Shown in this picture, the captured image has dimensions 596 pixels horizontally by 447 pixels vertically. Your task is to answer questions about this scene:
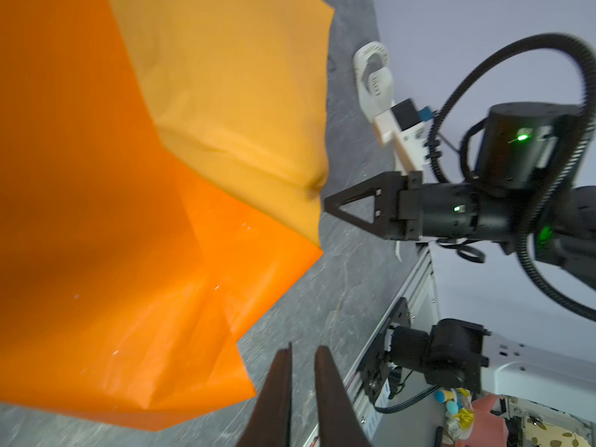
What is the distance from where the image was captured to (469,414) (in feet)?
2.309

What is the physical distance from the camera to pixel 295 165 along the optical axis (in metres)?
0.302

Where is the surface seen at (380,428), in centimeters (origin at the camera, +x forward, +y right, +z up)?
(42.4, 13.7, -31.9)

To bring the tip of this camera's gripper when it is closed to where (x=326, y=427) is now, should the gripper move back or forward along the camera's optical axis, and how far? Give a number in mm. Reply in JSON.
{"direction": "back", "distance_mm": 34}

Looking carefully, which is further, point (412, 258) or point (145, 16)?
point (412, 258)

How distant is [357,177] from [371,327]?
236 millimetres

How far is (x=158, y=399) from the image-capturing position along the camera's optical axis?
0.455 ft

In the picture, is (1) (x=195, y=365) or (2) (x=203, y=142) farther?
(2) (x=203, y=142)

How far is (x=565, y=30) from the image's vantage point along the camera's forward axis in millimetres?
420

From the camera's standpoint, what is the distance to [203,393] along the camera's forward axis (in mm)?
152

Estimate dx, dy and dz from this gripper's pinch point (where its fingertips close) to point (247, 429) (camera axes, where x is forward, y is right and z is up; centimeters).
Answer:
(-3.4, -1.1, 0.4)

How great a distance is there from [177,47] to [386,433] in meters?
0.591

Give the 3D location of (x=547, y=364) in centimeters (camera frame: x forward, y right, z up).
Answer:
(31.5, 31.1, -16.4)

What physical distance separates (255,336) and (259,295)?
5.5 centimetres

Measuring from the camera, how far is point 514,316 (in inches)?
24.17

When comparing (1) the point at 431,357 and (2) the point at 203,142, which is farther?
(1) the point at 431,357

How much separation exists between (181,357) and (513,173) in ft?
0.941

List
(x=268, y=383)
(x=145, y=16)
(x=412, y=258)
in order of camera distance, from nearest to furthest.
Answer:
(x=268, y=383)
(x=145, y=16)
(x=412, y=258)

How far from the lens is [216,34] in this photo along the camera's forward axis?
0.232m

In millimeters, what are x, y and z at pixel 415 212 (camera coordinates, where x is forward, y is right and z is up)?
(240, 112, 10)

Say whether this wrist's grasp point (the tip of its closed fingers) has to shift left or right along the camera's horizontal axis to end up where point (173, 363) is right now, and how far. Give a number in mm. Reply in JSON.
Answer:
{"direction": "left", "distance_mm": 70}

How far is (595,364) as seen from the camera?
30.1 centimetres

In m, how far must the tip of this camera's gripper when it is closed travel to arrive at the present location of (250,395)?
0.095

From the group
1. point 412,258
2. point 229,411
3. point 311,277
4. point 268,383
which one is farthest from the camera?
point 412,258

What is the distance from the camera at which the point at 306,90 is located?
327mm

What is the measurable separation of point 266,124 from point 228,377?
22.1 cm

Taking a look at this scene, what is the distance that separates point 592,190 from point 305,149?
0.926 feet
